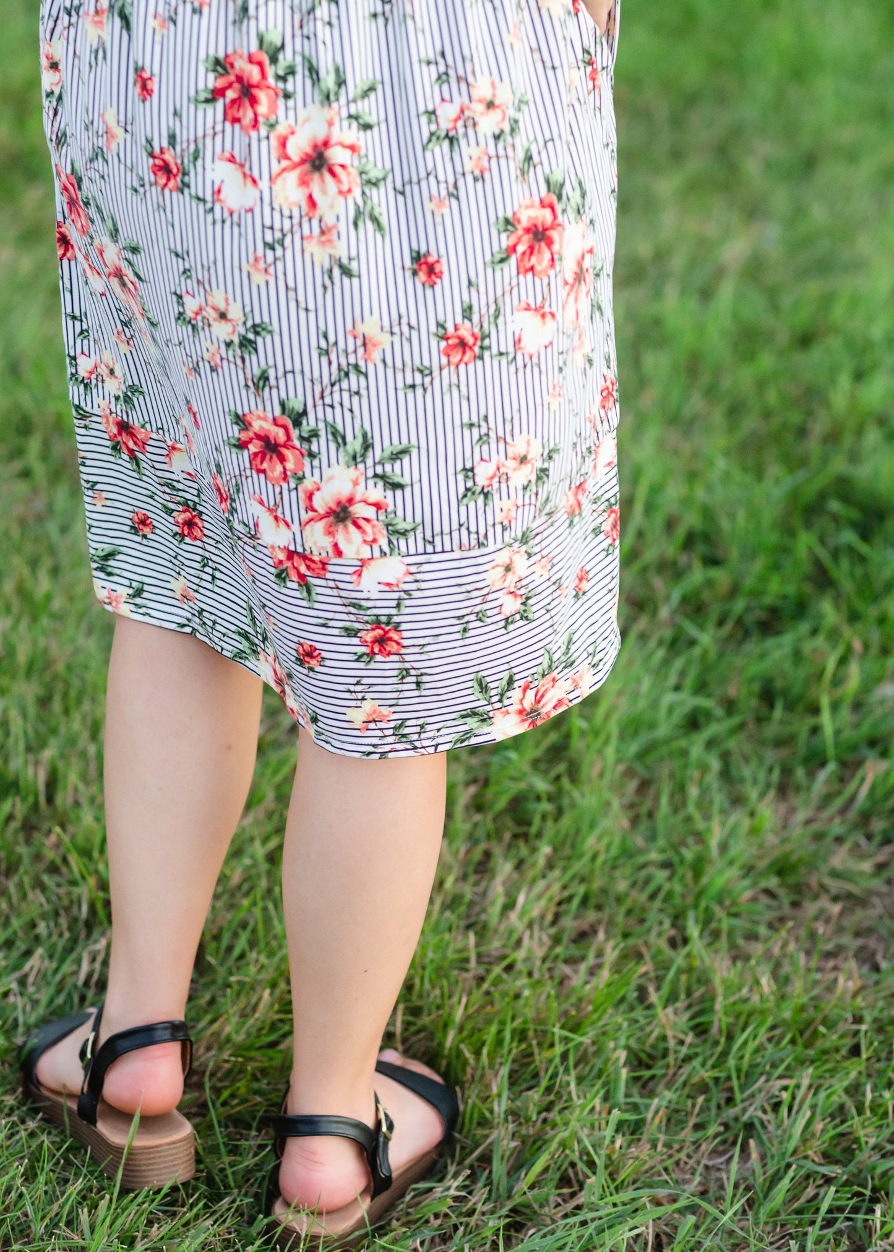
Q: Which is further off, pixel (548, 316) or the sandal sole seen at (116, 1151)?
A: sandal sole seen at (116, 1151)
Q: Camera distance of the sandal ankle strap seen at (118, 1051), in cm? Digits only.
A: 128.1
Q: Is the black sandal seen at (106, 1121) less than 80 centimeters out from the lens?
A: No.
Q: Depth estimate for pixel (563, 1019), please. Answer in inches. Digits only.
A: 56.8
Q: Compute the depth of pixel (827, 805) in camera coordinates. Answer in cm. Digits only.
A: 171.1
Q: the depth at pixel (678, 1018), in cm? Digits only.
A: 145.8
